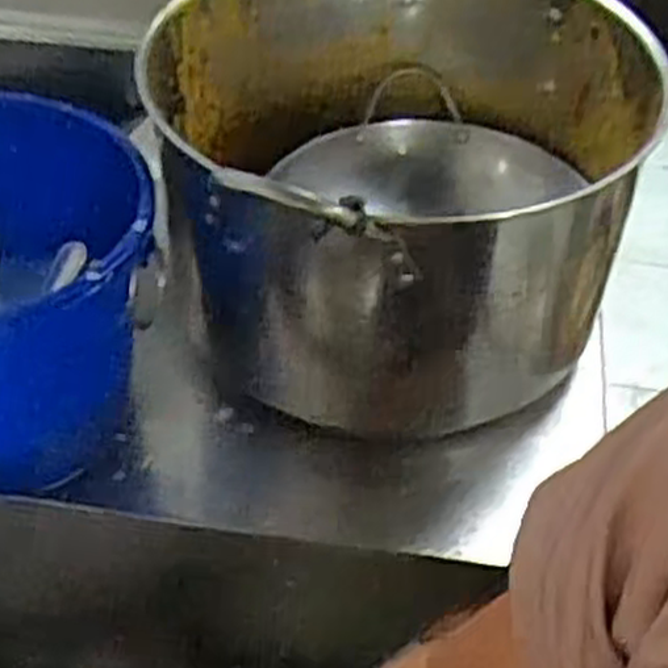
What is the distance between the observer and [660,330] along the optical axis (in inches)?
79.39

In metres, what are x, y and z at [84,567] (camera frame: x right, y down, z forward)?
(-0.176, 0.165, 0.691)

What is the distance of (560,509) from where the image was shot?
1.141 ft

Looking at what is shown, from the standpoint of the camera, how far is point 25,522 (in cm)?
65.7

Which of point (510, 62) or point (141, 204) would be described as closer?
point (141, 204)

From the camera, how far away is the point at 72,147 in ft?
2.124

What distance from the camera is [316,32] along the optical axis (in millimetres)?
812

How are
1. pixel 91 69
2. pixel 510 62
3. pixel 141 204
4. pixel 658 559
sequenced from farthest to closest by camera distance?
pixel 510 62 → pixel 91 69 → pixel 141 204 → pixel 658 559

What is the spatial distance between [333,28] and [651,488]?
61.7cm

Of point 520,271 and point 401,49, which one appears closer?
point 520,271

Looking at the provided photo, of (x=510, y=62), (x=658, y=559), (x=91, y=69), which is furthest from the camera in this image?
(x=510, y=62)

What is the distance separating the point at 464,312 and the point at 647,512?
0.512m

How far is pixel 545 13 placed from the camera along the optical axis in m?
0.746

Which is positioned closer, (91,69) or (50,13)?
(91,69)

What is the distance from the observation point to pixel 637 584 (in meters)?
0.266

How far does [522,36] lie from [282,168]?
20.4 centimetres

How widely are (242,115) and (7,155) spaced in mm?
191

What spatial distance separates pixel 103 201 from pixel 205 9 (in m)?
0.160

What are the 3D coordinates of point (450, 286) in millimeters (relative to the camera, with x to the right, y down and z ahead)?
(87, -34, 755)

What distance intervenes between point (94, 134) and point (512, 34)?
33.3 centimetres

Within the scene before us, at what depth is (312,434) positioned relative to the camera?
0.667 metres

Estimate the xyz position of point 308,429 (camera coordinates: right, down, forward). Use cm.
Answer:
(-1.7, 6.5, 66.7)

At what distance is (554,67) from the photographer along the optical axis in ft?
2.564
